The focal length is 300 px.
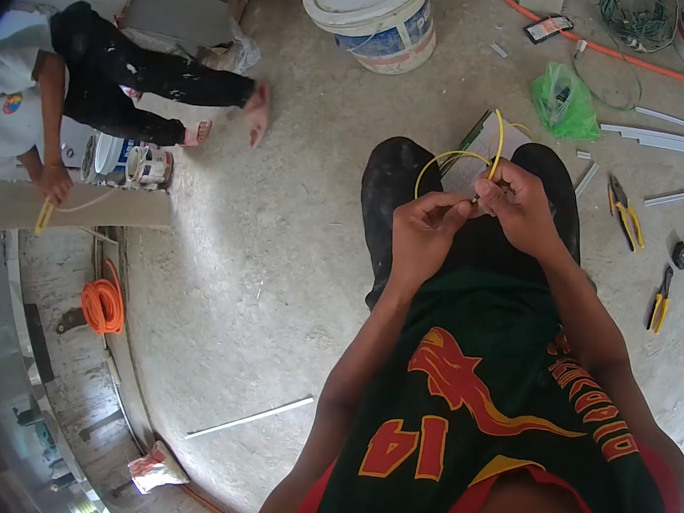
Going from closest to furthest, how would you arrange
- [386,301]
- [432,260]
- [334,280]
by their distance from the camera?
[432,260], [386,301], [334,280]

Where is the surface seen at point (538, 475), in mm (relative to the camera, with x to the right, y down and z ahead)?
(139, 167, 142)

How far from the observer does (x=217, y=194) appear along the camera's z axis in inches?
43.43

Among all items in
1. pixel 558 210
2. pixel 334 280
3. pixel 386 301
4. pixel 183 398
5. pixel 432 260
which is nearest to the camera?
pixel 432 260

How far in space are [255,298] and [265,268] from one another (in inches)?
4.68

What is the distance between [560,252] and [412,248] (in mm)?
166

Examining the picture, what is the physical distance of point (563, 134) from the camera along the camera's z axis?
584mm

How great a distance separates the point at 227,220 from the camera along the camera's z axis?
1079 millimetres

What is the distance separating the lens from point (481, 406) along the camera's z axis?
27.2 cm

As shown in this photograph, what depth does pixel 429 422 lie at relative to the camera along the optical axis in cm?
22.8

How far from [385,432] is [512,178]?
0.285 meters

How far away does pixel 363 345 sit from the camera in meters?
0.364

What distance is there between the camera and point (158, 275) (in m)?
1.307

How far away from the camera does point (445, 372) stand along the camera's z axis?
31.5cm

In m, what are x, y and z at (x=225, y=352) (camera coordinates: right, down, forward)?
(-0.497, 0.388, 1.141)

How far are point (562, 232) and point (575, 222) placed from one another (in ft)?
0.199

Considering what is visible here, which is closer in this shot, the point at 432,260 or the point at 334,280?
the point at 432,260

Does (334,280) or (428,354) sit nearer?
(428,354)

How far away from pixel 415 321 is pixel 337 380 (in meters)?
0.145

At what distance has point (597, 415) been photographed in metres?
0.172

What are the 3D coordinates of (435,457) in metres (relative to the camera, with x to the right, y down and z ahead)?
(0.069, 0.162, 0.190)

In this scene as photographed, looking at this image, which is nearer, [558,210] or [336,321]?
[558,210]

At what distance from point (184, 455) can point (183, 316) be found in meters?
1.066
